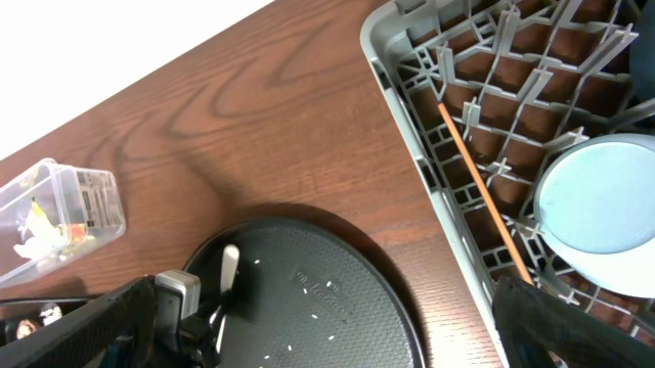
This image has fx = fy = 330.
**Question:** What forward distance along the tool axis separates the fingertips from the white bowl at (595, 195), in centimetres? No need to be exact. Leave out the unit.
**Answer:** 13

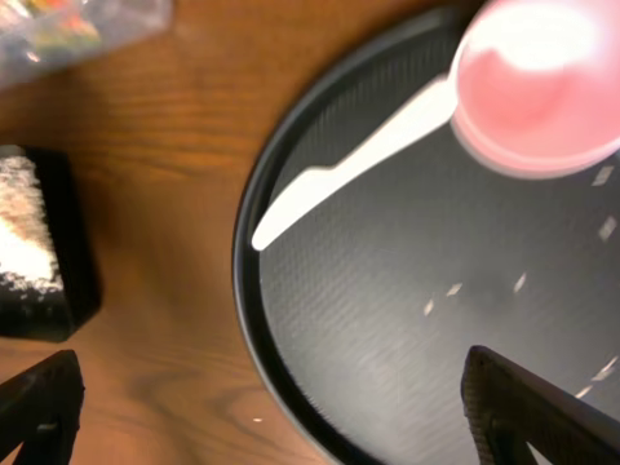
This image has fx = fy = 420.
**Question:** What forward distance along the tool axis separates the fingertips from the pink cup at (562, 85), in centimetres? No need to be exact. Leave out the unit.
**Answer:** 18

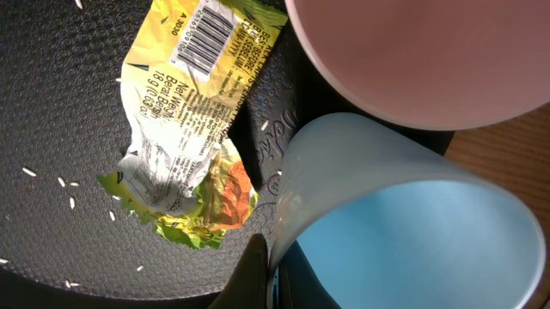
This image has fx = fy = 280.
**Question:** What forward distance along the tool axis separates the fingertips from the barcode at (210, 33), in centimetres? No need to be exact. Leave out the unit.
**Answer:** 6

